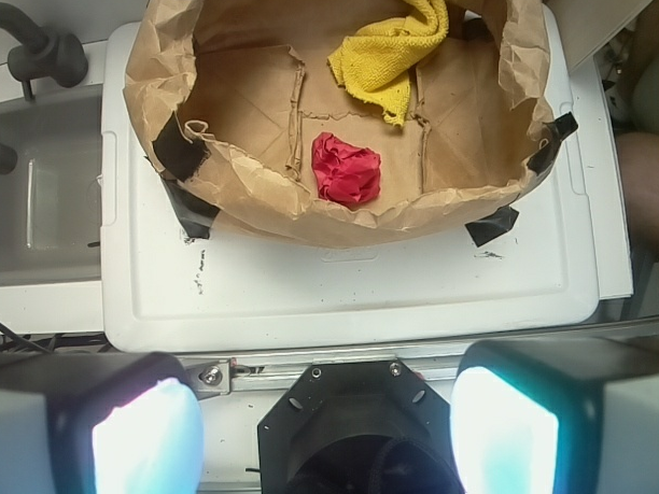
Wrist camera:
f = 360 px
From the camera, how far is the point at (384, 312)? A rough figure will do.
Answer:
288mm.
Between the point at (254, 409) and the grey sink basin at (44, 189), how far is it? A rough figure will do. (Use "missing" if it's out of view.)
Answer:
281mm.
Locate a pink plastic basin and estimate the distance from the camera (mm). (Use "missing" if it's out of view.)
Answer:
missing
